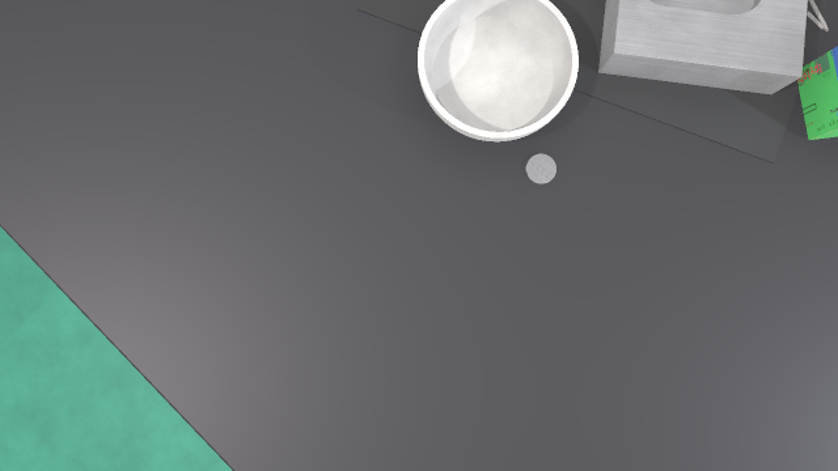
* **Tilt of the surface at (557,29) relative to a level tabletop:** 81 degrees
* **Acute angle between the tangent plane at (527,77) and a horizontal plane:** 0 degrees
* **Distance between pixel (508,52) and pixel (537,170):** 98 mm
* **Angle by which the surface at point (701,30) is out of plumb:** 90 degrees
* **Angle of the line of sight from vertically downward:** 6 degrees
